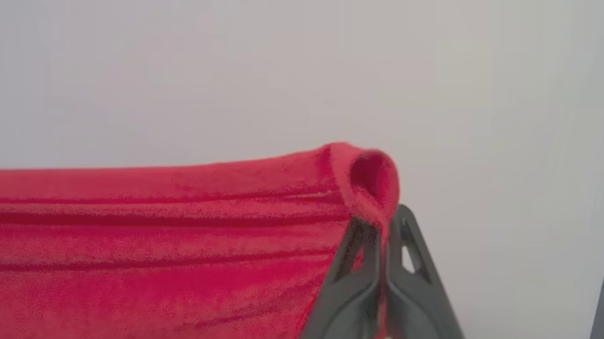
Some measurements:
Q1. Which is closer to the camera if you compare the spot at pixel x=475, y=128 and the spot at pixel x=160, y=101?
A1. the spot at pixel x=475, y=128

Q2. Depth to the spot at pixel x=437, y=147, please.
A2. 40.1 centimetres

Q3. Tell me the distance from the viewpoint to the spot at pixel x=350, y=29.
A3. 40.4 centimetres

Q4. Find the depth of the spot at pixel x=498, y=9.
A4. 35.9 centimetres

